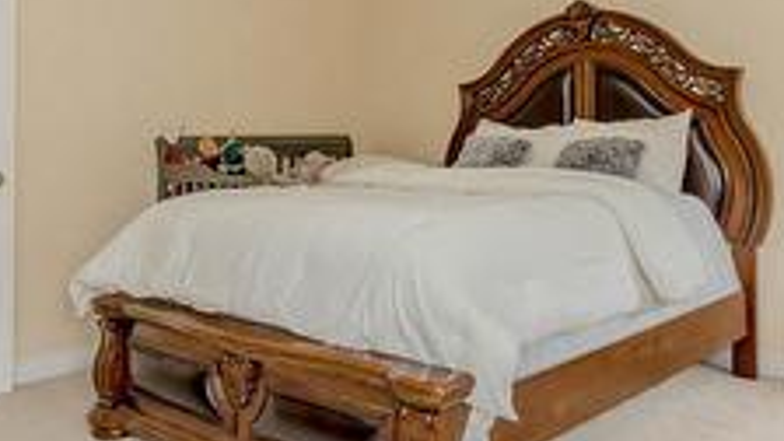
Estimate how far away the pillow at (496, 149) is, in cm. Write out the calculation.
Opposite edges: (461, 151), (530, 151)
True size: about 33.5 cm
Size in pixels = 530 - 461 = 69 px
Focal length: about 850 px
Depth = focal length * true size / size in pixels = 850 * 33.5 / 69 = 412.7 cm
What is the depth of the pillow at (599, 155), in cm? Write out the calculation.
Opposite edges: (561, 149), (642, 160)
True size: about 36.1 cm
Size in pixels = sqrt((642 - 561)^2 + (160 - 149)^2) = 82 px
Depth = focal length * true size / size in pixels = 850 * 36.1 / 82 = 374.2 cm
